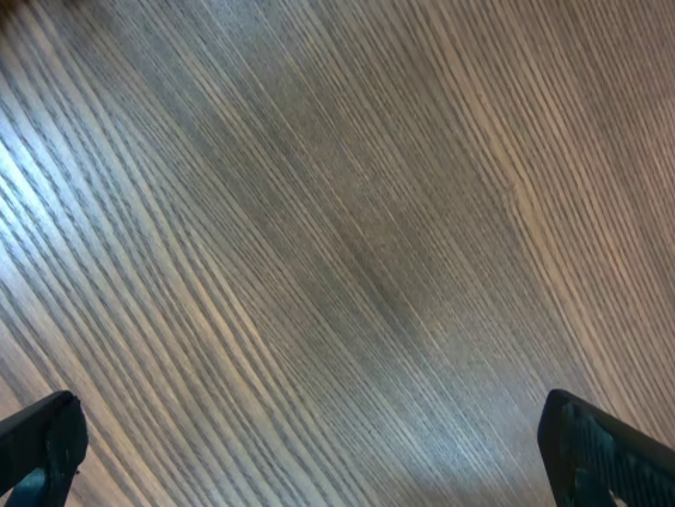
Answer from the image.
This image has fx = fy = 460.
Quick check: how far is the point at <535, 409> from the point at <567, 292>? Report lengths in inches. -> Approx. 2.4 inches.
What is the distance between the point at <148, 303> and the point at <328, 96>, measured point to point? Report lengths in inches. -> Approx. 4.6 inches.
Distance of the point at <509, 303> from the lens? Report lengths in inches. -> Approx. 8.4 inches.
Quick check: how far is the point at <509, 303> from the point at <492, 209>? Report lengths in inches. -> Approx. 1.8 inches.
Find the depth of the point at <535, 409>. Report lengths in inches. -> Approx. 8.9 inches.
Tell me the distance from the viewpoint to the point at <148, 303>. Report lengths in inches. -> Approx. 7.7 inches.
